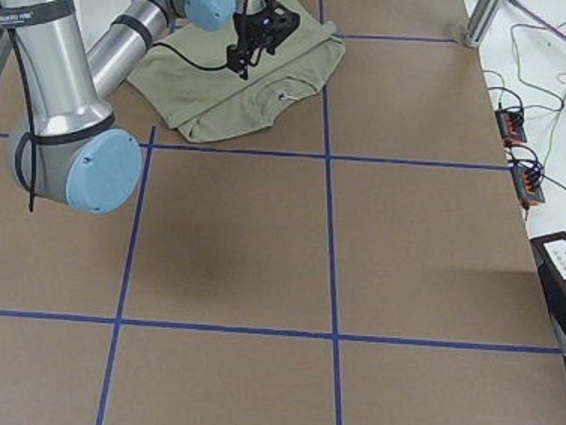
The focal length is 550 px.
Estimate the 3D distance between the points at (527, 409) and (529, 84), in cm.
90.3
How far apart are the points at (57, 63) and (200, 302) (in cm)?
54.9
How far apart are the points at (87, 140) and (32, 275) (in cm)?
47.9
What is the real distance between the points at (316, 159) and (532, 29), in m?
0.899
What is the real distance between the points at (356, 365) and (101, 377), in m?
0.446
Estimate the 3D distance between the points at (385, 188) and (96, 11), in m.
0.821
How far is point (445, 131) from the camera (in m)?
1.277
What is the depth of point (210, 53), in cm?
140.5
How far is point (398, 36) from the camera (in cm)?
145.6
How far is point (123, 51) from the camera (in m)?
0.930
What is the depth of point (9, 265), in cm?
108.4
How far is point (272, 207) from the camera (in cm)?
115.4
